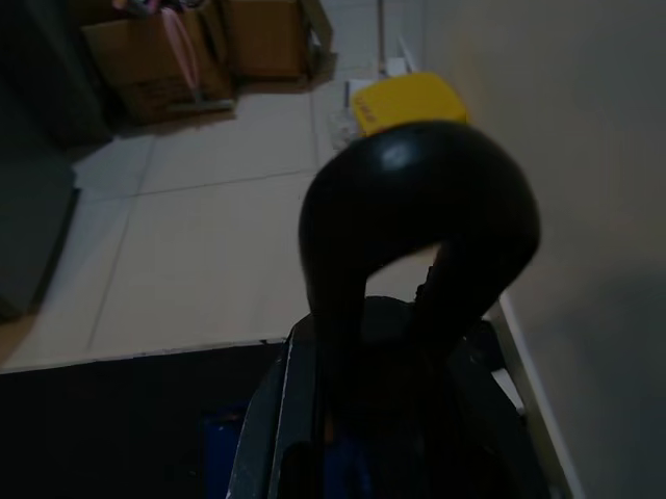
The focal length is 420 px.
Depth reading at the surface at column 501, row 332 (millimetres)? Close to 804 mm.
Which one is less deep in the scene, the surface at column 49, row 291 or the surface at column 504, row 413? The surface at column 504, row 413 is the nearer one.
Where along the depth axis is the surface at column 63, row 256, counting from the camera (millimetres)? 1068 mm, roughly.
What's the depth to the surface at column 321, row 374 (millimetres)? 75 mm.
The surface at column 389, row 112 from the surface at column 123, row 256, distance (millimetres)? Straight line: 728 mm.
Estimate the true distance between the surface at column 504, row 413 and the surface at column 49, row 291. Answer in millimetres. That's roughly 1173 mm.
